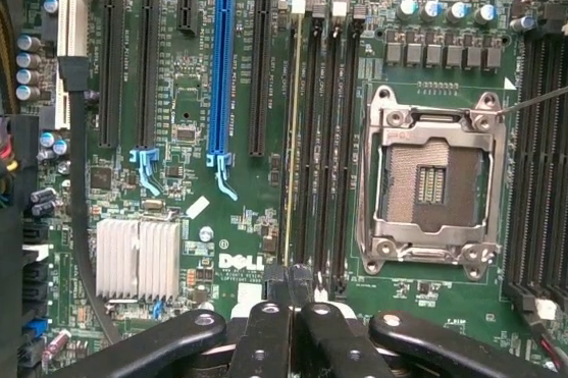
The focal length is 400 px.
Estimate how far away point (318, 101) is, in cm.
21.7
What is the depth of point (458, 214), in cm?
21.6
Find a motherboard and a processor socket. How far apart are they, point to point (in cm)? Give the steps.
Motherboard: at (306, 73), depth ≈ 21.6 cm
Processor socket: at (432, 185), depth ≈ 21.7 cm
Gap across the image ≈ 9.2 cm
Depth gap = 21.7 - 21.6 = 0.1 cm
Distance = √(gap across the image² + depth gap²) = √(9.2² + 0.1²) = 9.2 cm
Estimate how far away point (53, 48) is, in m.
0.223
